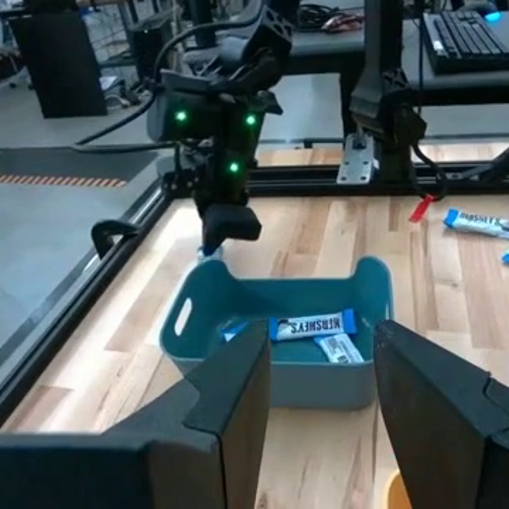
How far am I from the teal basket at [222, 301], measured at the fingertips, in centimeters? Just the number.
39.9
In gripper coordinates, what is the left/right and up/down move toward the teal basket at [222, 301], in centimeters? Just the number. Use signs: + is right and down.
(-7.5, 16.0)
